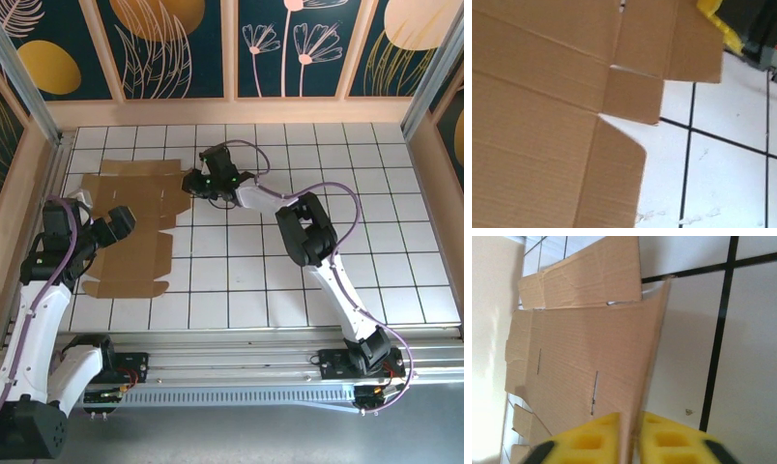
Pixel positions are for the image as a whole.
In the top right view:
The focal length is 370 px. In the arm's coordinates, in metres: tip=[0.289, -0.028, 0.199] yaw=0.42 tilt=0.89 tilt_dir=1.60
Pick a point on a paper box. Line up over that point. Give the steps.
Paper box: pixel (514, 64)
Going straight down, the gripper lands at: (483, 206)
Error right in the image: about 0.013 m
Error up in the image: about 0.110 m
Image right, in the arm's axes = (cos(yaw), sin(yaw)) = (cos(0.42), sin(0.42)) = (0.913, 0.408)
Image up, in the arm's axes = (-sin(yaw), cos(yaw)) = (-0.408, 0.913)
Move = error right * image right + error up * image up = 0.013 * (0.913, 0.408) + 0.110 * (-0.408, 0.913) = (-0.033, 0.106) m
Target = tip + move = (0.289, -0.028) + (-0.033, 0.106) = (0.256, 0.078) m
Distance to move = sqrt((-0.033)^2 + 0.106^2) = 0.111 m
Lined up already (within 0.02 m)? 0.111 >= 0.02, so no
